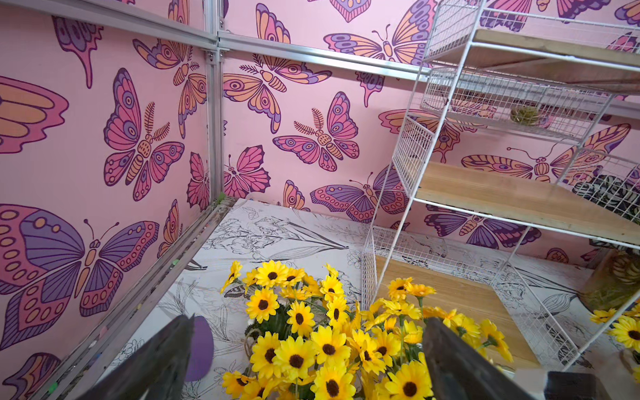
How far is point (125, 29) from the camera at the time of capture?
0.31 metres

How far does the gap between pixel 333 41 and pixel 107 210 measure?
0.58m

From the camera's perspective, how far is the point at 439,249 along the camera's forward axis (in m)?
0.68

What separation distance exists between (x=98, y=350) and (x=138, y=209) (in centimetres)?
21.5

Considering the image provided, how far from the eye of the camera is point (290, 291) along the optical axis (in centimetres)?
29.2

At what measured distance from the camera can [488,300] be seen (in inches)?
20.35

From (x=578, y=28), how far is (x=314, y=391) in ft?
2.77

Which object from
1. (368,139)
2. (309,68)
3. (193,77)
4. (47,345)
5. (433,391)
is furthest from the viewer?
(368,139)

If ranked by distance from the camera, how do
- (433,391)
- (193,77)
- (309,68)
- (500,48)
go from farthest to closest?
1. (309,68)
2. (193,77)
3. (500,48)
4. (433,391)

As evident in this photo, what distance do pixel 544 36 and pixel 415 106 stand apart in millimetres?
296

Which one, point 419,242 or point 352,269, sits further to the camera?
point 419,242

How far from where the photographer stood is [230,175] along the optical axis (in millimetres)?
737

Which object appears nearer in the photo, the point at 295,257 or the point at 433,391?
the point at 433,391

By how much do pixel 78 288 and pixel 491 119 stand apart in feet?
2.77

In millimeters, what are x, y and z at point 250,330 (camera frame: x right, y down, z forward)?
(-85, 147, 276)

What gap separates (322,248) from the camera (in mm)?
583

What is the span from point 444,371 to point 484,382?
0.068ft

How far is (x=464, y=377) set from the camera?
2.92 inches

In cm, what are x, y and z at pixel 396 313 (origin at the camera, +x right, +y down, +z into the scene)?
(8.1, 11.4, 25.4)

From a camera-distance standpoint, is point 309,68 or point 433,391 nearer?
point 433,391

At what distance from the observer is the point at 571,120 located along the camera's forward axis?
1.955 ft

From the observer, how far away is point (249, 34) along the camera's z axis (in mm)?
574

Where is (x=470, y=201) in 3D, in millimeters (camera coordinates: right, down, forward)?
(194, 1, 311)
